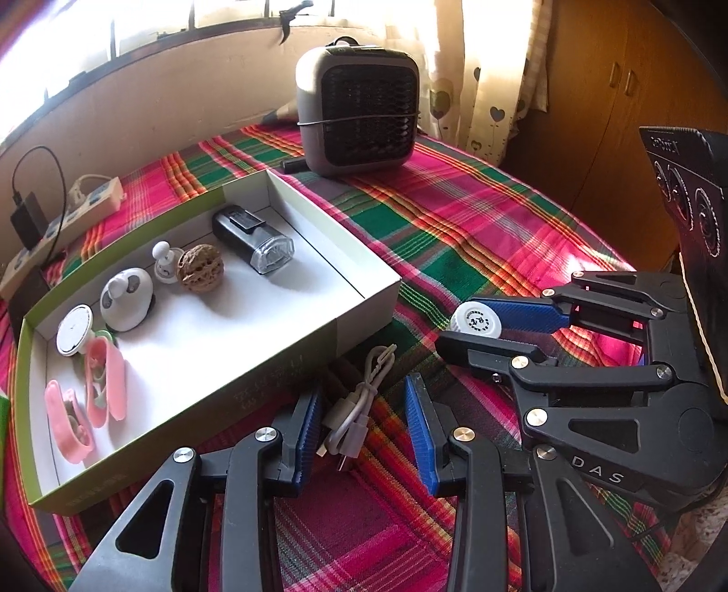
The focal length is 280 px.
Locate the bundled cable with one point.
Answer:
(359, 401)

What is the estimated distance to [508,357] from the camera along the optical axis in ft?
0.351

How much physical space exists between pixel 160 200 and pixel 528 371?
35.1 cm

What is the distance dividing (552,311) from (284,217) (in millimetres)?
189

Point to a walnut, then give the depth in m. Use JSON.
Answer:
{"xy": [199, 272], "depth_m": 0.138}

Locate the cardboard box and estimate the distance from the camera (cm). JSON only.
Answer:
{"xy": [291, 360], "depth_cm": 10.7}

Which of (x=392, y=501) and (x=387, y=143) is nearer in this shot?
(x=392, y=501)

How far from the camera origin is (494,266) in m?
0.189

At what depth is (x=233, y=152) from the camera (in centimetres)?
30.7

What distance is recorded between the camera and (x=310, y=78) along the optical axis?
167 mm

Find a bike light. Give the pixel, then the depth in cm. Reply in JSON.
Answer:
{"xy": [255, 241], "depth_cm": 15.6}

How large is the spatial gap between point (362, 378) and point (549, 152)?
987mm

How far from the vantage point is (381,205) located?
225mm

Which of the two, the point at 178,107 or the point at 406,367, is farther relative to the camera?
the point at 178,107

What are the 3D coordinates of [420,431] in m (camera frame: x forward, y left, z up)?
(0.085, -0.018, -0.040)

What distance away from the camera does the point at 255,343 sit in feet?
0.455

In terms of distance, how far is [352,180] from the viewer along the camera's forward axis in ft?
0.822

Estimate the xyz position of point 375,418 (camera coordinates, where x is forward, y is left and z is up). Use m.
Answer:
(0.120, -0.005, -0.049)

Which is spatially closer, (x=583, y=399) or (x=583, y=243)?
(x=583, y=399)

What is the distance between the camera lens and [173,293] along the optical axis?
15.3cm

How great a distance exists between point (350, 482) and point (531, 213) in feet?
0.962
